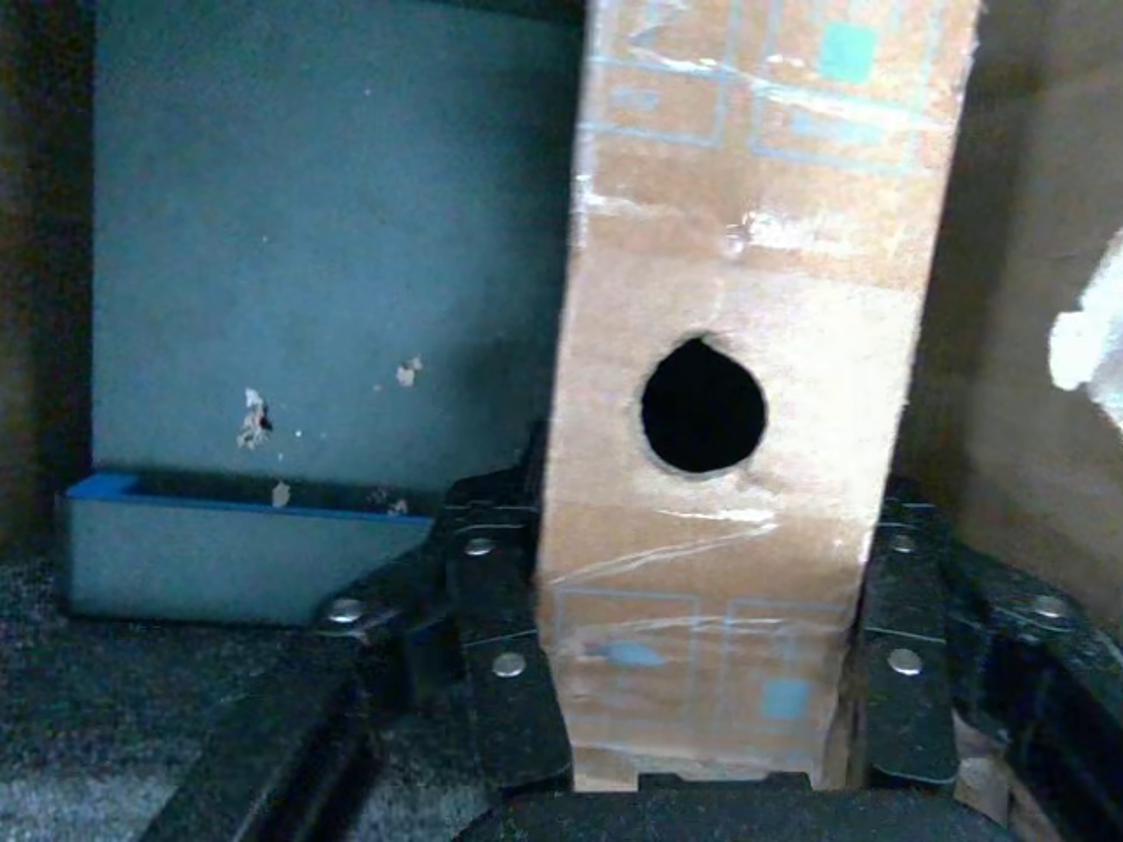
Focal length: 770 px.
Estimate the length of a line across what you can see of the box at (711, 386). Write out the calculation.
Physical size ≈ 4.9 cm
Edges: (559, 370), (901, 406)
Apparent size = sqrt((901 - 559)^2 + (406 - 370)^2) = 344 px
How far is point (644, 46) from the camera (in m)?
0.097
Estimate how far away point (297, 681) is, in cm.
9.2
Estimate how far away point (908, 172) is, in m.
0.101
